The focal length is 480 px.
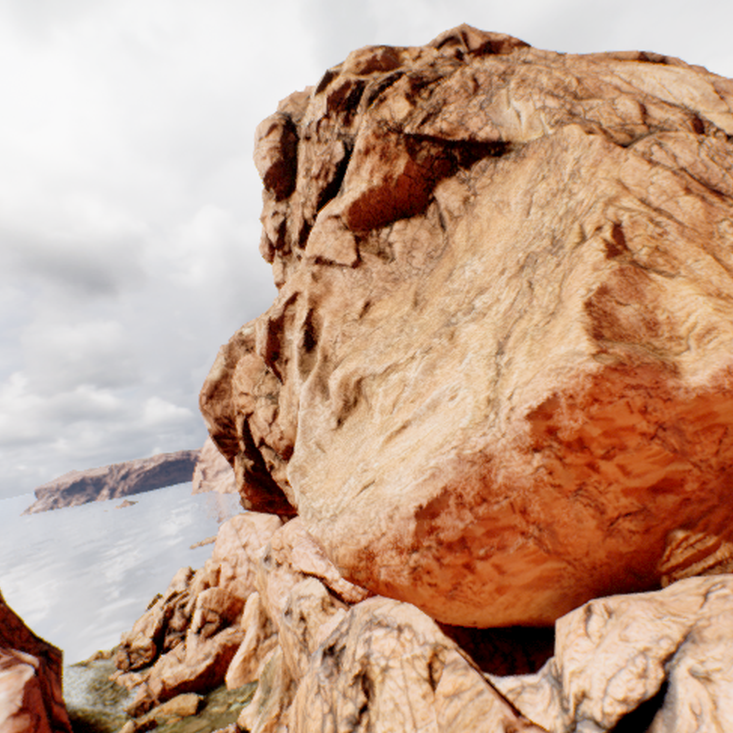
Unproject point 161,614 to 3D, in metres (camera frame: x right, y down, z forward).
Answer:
(-19.34, 23.26, 44.90)

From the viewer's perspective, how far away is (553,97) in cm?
1759

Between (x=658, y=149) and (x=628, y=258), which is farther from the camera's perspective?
(x=658, y=149)

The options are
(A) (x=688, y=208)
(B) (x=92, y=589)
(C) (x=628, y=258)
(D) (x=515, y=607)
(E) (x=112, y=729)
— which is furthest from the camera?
(B) (x=92, y=589)

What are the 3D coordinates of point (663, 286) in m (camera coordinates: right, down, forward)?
(6.72, -1.84, 11.31)

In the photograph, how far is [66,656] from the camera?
49.3 m

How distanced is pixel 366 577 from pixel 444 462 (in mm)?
2983

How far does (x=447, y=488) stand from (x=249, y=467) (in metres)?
14.6

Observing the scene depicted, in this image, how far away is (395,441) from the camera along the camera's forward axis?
459 inches

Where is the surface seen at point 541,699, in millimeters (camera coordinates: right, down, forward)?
(3552, 6824, 10308)

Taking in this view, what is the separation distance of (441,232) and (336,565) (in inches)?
462

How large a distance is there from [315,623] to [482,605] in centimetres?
1851

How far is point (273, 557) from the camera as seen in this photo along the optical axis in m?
37.9

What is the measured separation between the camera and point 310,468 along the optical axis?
511 inches

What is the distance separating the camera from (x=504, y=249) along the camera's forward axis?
14.2 meters

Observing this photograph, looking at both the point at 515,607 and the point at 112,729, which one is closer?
the point at 515,607

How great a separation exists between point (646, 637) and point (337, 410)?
843cm

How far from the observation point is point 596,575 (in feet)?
35.8

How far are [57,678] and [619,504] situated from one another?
886 inches

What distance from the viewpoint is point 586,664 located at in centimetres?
934

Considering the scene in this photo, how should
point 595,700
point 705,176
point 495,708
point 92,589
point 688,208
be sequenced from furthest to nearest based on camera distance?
point 92,589 → point 705,176 → point 688,208 → point 495,708 → point 595,700

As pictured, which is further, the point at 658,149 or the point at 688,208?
the point at 658,149

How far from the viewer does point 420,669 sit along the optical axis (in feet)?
39.1
